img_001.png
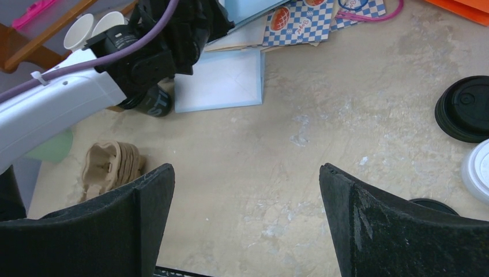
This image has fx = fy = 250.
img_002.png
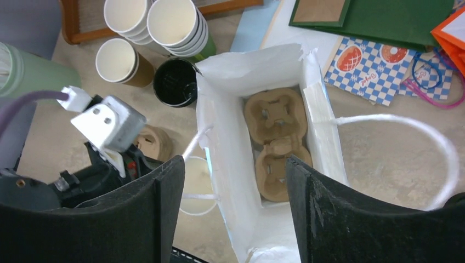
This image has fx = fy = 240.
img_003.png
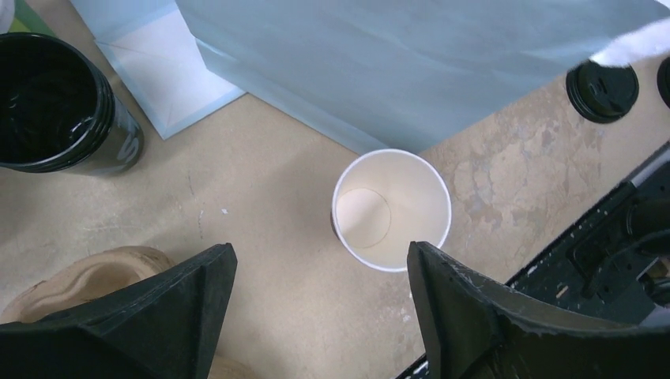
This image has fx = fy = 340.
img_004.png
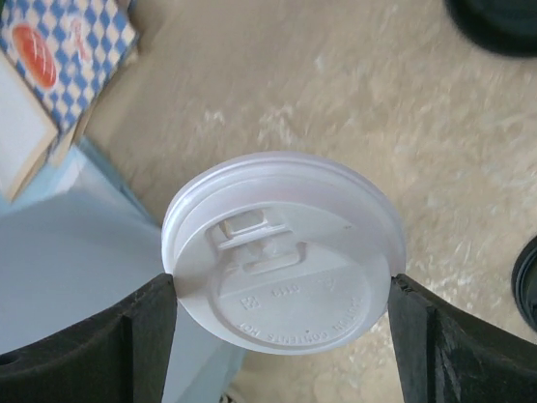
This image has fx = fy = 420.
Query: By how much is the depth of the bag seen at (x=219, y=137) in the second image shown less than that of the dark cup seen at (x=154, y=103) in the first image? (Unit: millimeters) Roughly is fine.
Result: 228 mm
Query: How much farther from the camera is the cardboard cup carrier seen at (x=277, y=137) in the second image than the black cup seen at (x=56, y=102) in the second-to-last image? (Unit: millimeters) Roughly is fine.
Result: 188 mm
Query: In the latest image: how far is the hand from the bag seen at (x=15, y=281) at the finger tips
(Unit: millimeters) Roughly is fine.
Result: Around 220 mm
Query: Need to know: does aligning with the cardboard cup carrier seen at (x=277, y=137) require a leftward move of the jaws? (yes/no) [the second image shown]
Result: No
